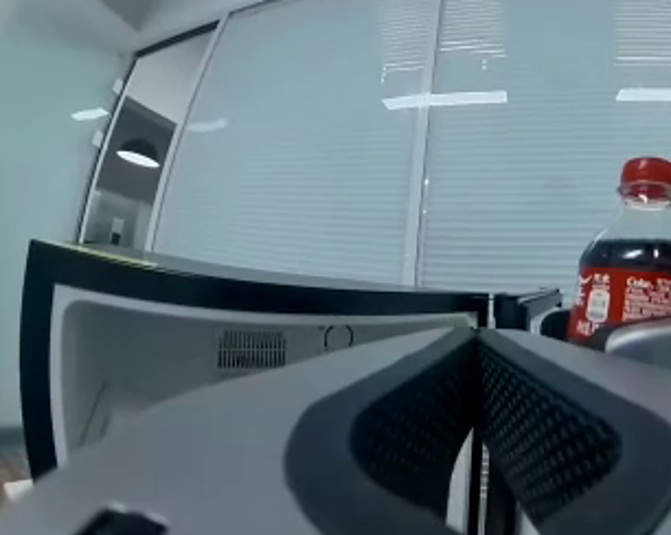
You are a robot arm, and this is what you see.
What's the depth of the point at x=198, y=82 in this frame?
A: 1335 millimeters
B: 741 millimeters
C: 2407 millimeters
A
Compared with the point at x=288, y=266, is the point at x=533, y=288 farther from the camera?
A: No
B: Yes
A
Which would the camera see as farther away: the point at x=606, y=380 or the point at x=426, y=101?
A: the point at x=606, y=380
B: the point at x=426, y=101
B
